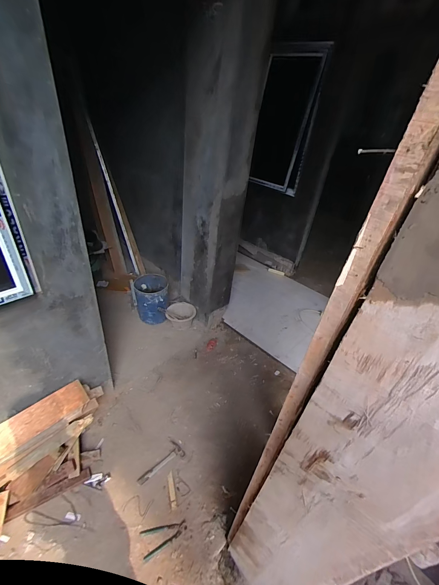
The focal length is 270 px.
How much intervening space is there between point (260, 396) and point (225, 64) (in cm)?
215.6

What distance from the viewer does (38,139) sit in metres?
0.985

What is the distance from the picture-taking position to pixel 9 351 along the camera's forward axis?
3.707ft

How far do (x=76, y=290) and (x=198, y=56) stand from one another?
1.500m

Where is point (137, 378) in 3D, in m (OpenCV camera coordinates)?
(-0.595, 0.630, 1.993)

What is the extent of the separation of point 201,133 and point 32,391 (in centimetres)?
174.8

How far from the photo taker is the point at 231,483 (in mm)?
1559

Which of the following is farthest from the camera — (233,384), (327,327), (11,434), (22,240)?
(233,384)

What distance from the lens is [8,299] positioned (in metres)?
1.012

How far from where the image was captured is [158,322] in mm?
2428

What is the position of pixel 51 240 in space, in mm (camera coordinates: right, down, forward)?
(-672, -209, 1092)

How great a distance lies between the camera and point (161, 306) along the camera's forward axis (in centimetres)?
232.2

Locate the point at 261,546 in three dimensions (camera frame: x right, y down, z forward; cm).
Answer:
(15.6, 94.4, 101.6)

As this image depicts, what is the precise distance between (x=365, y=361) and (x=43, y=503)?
1.681 m

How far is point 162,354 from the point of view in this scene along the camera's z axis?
7.317 feet

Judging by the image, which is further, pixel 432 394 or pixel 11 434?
pixel 11 434

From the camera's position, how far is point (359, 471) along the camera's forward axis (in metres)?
0.561

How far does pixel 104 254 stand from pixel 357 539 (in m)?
2.734

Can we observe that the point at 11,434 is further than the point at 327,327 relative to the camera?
Yes

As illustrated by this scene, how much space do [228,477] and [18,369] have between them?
49.38 inches

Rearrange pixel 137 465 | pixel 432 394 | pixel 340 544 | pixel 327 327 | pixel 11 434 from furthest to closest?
pixel 137 465
pixel 11 434
pixel 340 544
pixel 327 327
pixel 432 394

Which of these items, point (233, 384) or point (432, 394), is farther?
point (233, 384)

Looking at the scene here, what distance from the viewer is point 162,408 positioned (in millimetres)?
1868
